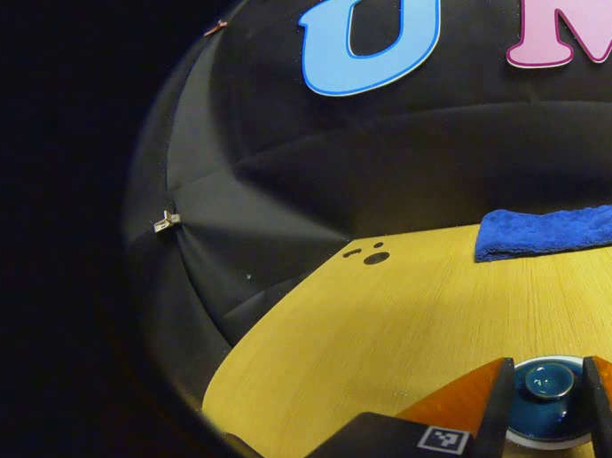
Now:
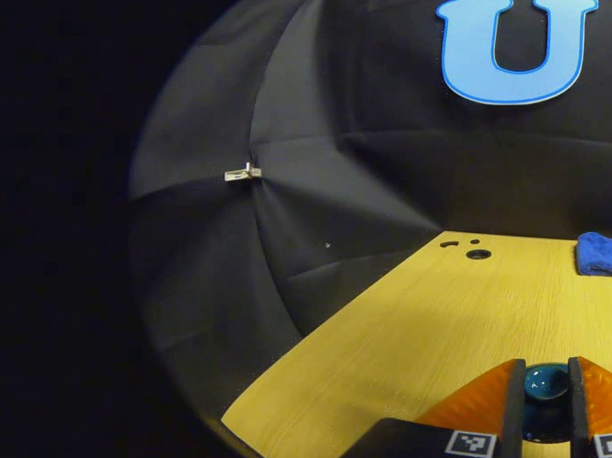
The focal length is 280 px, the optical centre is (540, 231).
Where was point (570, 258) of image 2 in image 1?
[472, 244]
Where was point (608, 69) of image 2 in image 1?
[474, 28]
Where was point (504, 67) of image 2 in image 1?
[359, 54]
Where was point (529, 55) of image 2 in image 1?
[384, 35]
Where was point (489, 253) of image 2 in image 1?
[387, 255]
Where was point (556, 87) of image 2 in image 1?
[415, 58]
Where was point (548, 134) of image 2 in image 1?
[418, 110]
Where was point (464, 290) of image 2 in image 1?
[350, 301]
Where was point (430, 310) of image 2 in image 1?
[314, 329]
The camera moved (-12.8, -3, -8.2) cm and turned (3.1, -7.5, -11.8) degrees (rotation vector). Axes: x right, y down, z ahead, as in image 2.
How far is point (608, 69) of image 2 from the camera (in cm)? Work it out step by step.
In image 1: (474, 28)
Lens distortion: too large to triangulate
Depth: about 47.7 cm
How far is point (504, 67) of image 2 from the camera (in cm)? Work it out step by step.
In image 1: (359, 54)
Lens distortion: too large to triangulate
Depth: about 47.4 cm
